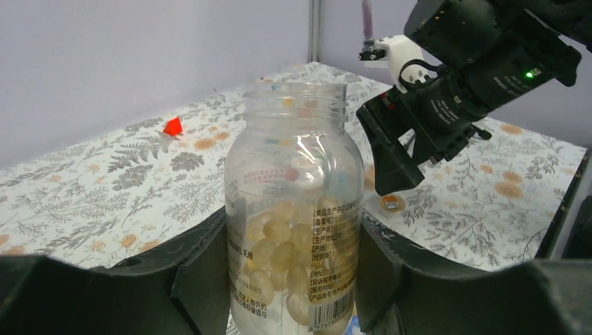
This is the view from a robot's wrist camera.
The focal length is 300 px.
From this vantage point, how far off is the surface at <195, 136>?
606 mm
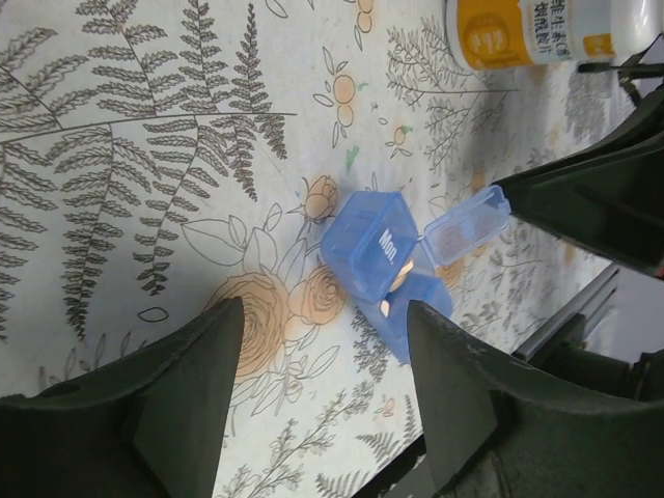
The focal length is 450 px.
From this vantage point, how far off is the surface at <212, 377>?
109 mm
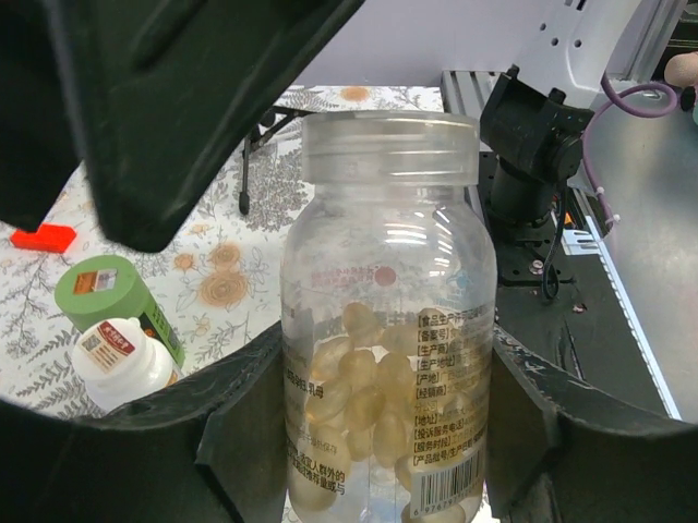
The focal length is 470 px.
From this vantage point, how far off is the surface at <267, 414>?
103 mm
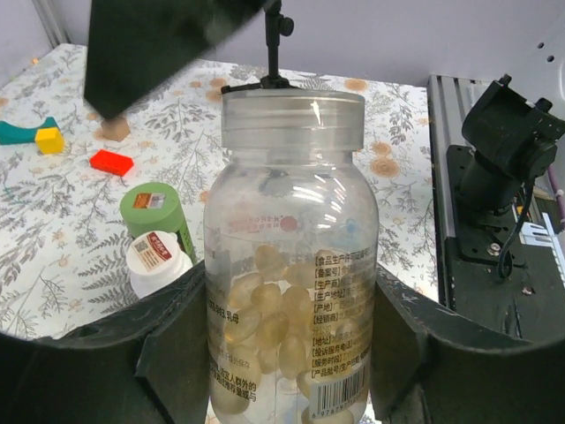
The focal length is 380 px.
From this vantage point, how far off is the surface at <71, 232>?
442 mm
